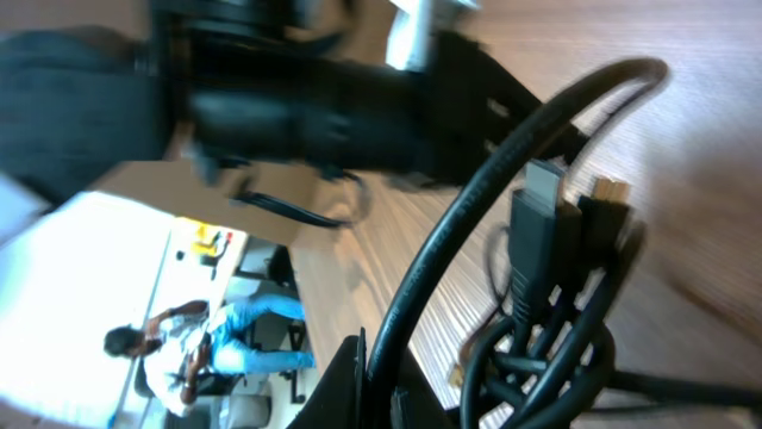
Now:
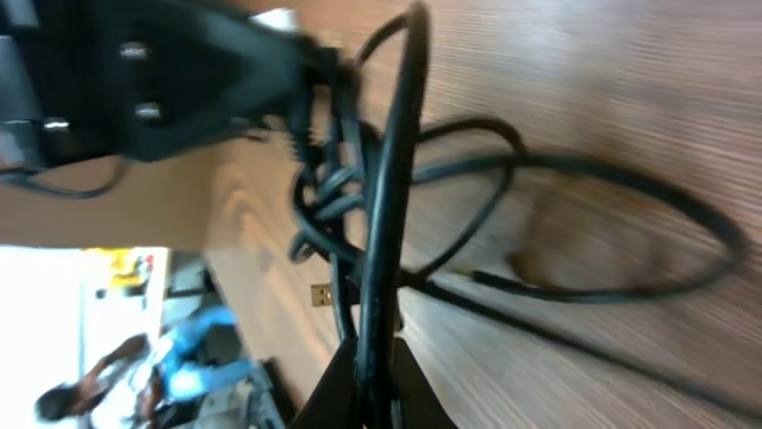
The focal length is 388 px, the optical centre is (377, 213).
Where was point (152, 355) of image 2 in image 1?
[208, 323]
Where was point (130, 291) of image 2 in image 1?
[205, 260]
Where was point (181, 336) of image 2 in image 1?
[236, 313]
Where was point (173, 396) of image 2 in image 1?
[215, 366]
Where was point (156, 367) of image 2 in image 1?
[208, 335]
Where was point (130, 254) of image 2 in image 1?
[213, 227]
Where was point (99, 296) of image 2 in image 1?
[178, 257]
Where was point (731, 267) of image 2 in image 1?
out of view
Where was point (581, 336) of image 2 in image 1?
out of view
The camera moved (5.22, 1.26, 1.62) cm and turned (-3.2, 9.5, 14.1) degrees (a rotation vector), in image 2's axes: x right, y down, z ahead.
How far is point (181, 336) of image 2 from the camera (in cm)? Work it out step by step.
Same point in image 1: (236, 313)
Lens distortion: small
Without the rotation = (236, 313) rotated by (3.2, -9.5, -14.1) degrees = (190, 338)
Shift in x = 190 - 181 = 9 px, too small to triangulate
Estimated depth ≈ 209.9 cm
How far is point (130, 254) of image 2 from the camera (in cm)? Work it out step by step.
Same point in image 1: (213, 227)
Lens distortion: small
Without the rotation = (213, 227) rotated by (3.2, -9.5, -14.1) degrees = (139, 257)
Shift in x = 139 - 130 = 9 px, too small to triangulate
Estimated depth ≈ 216.8 cm
